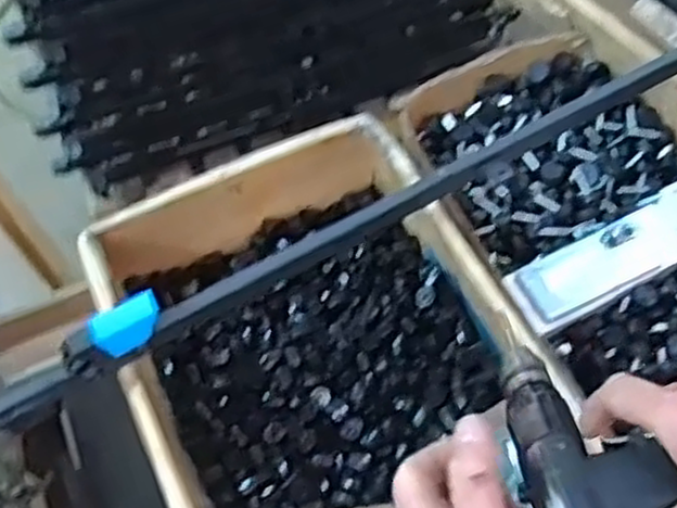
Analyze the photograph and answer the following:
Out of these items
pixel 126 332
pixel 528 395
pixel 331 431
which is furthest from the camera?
pixel 331 431

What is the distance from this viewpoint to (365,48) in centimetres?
200.1

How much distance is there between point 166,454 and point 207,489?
12.2cm

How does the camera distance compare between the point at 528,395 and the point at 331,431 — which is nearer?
the point at 528,395

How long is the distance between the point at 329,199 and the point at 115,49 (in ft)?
3.671

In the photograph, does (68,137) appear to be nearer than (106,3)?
No

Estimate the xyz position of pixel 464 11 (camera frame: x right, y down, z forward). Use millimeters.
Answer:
(339, -645, 2098)

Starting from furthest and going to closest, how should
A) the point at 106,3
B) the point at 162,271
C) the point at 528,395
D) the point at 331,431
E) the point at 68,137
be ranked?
the point at 68,137 → the point at 106,3 → the point at 162,271 → the point at 331,431 → the point at 528,395

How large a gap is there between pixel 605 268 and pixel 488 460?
1.725 feet

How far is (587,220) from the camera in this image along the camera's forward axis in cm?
96.6

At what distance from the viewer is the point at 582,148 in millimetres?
1010

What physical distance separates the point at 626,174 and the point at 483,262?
27.1 cm

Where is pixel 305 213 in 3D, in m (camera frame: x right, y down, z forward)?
(-0.034, -0.051, 1.007)

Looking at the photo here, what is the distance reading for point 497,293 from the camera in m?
0.806

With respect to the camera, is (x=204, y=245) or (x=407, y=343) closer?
(x=407, y=343)

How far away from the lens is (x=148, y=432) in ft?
2.525

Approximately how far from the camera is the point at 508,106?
1023 mm

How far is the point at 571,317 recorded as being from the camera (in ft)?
2.859

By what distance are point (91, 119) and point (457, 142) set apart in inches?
46.31

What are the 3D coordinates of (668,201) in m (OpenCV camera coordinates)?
(0.393, -0.062, 0.913)

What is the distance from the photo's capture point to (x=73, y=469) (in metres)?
1.008

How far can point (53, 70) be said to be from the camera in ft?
5.220

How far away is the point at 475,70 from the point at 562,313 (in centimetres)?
35.0
